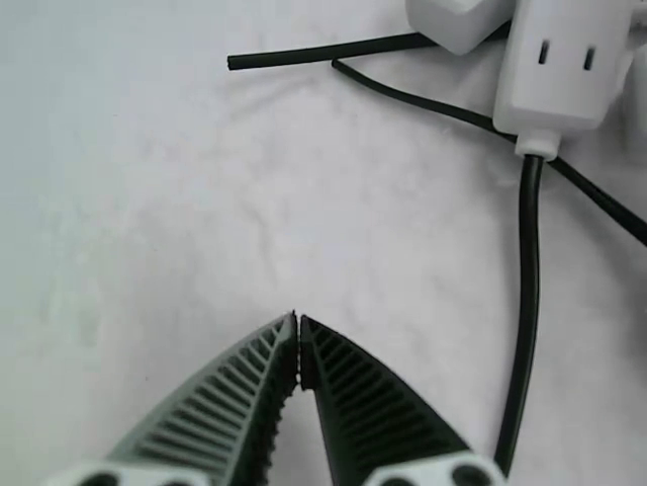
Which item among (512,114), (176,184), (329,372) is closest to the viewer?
(329,372)

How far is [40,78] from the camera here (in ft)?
0.66

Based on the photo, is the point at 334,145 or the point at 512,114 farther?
the point at 334,145

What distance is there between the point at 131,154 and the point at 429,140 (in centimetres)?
11.1

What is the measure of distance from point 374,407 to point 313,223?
71 mm

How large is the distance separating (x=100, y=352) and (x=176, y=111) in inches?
3.64

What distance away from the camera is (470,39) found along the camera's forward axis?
0.14m

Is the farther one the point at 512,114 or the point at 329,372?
the point at 512,114

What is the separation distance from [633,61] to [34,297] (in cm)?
21.7

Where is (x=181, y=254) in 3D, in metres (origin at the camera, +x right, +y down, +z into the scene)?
(-0.047, 0.006, 0.163)

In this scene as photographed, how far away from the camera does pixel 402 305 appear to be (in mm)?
137

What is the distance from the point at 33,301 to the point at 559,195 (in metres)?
0.19

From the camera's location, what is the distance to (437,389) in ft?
0.43

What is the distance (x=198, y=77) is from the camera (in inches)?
6.84

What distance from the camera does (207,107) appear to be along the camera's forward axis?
0.17 m

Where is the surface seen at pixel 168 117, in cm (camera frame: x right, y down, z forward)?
(-5.5, -4.5, 17.5)

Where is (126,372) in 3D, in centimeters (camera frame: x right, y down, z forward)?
(-6.5, 4.7, 16.1)

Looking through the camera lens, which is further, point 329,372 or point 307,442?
point 307,442

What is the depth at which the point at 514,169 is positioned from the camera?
13.6 centimetres

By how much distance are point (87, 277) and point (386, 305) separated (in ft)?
0.37

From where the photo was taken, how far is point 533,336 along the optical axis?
0.409ft

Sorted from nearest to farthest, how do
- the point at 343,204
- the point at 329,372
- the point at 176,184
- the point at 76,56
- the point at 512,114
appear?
the point at 329,372, the point at 512,114, the point at 343,204, the point at 176,184, the point at 76,56

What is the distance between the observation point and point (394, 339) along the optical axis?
0.446ft
